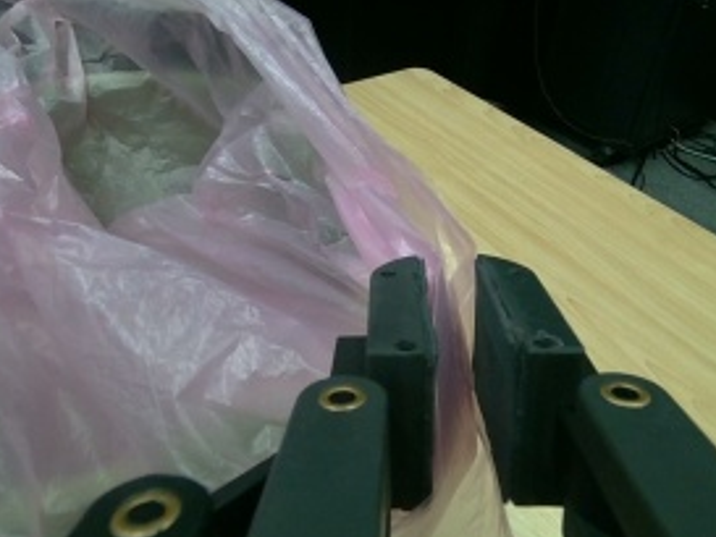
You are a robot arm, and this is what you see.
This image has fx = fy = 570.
From the lens, the spot at pixel (615, 417) is about 62 mm away.
As for the spot at pixel (334, 1) and the spot at pixel (575, 223), the farther away is the spot at pixel (334, 1).
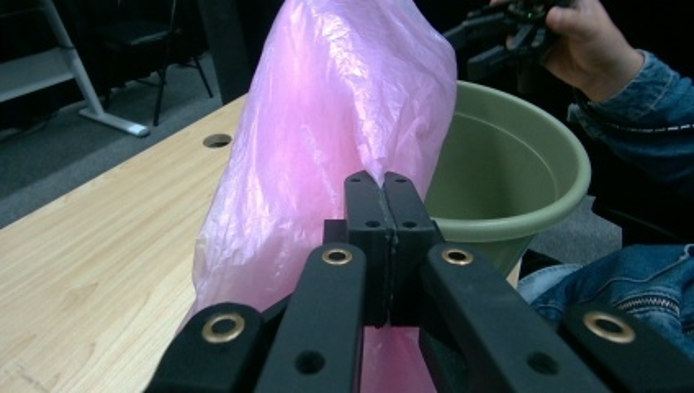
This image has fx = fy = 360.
From the lens, the spot at pixel (211, 252) is about 139 mm away.
As for the spot at pixel (148, 74) and the spot at pixel (318, 133), the farther away is the spot at pixel (148, 74).
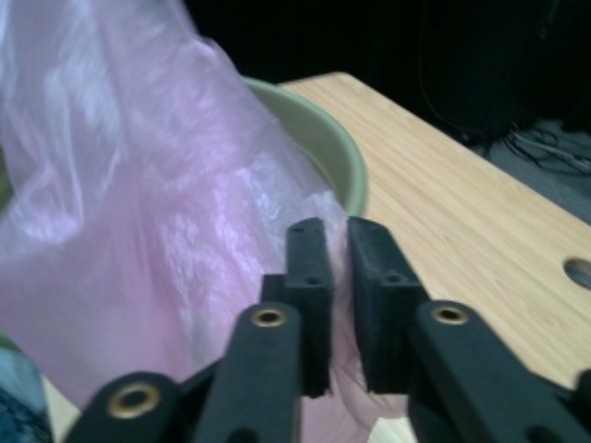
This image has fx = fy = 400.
From the lens, the spot at pixel (444, 37) is about 1548 mm away.
As for the spot at pixel (532, 368) and the spot at pixel (514, 141), the farther away is the spot at pixel (514, 141).
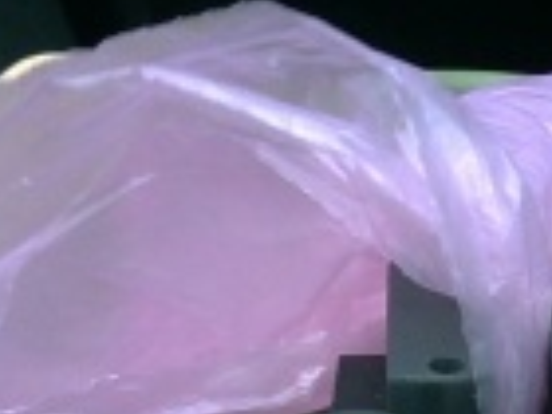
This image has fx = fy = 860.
From the lens, the spot at pixel (514, 262) is about 92 mm away.
